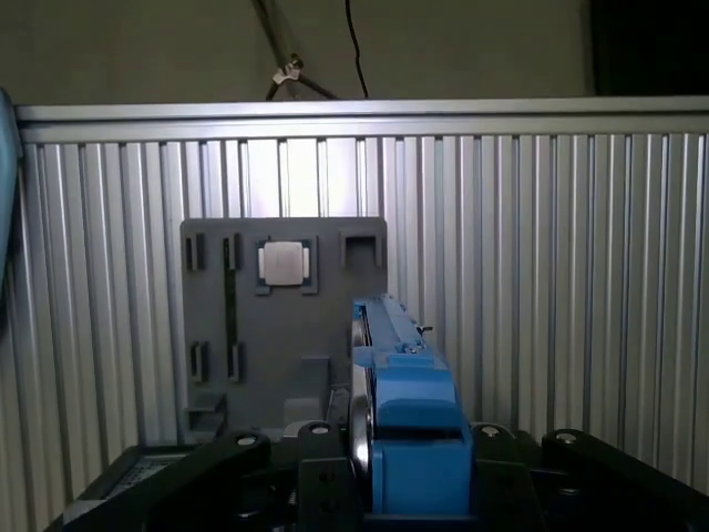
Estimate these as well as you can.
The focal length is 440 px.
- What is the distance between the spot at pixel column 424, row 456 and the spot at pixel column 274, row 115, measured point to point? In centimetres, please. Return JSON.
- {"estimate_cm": 39.8}
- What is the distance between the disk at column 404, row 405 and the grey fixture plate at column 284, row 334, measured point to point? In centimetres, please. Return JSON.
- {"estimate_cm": 35.3}
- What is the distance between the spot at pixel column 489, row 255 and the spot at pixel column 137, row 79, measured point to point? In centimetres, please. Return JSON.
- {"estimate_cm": 110.2}
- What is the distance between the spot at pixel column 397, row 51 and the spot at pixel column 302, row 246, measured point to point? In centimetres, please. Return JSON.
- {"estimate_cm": 94.4}
